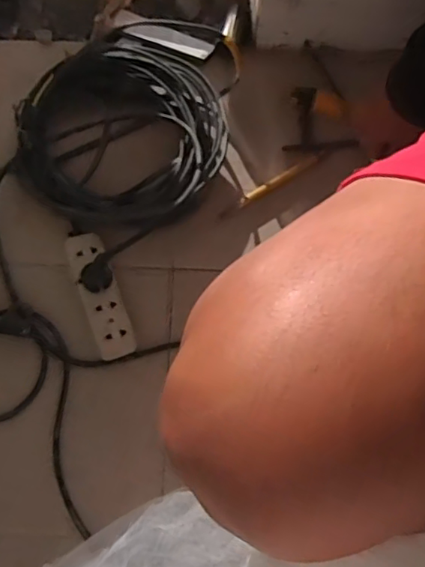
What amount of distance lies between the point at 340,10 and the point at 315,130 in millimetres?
130

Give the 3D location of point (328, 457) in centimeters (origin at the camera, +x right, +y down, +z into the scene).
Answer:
(4.2, 6.3, 20.2)

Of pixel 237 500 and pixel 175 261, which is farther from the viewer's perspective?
pixel 175 261

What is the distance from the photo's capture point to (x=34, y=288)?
0.632 meters

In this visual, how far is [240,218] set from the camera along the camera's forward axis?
66.7 cm

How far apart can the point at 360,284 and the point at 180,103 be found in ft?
1.661

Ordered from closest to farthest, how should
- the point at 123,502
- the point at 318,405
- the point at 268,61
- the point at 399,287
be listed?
the point at 318,405 < the point at 399,287 < the point at 123,502 < the point at 268,61

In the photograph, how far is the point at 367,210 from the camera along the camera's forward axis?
269mm

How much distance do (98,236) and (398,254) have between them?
44.9 centimetres

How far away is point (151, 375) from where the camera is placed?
605 mm

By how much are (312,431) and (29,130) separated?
1.812ft

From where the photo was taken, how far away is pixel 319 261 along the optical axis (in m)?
0.243

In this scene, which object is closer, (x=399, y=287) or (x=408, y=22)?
(x=399, y=287)

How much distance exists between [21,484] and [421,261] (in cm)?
51.8

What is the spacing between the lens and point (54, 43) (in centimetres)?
70.1

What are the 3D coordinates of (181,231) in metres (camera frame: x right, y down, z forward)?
(-0.037, -0.062, 0.666)

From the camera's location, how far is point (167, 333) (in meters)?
0.629

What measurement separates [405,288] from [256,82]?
0.526m

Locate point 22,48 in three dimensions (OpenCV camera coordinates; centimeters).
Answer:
(-24.2, -30.0, 71.2)

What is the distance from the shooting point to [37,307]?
0.625 m

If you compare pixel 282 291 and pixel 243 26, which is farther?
pixel 243 26

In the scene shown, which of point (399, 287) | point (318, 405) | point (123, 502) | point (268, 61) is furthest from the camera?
point (268, 61)

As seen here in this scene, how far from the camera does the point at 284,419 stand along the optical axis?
202 millimetres
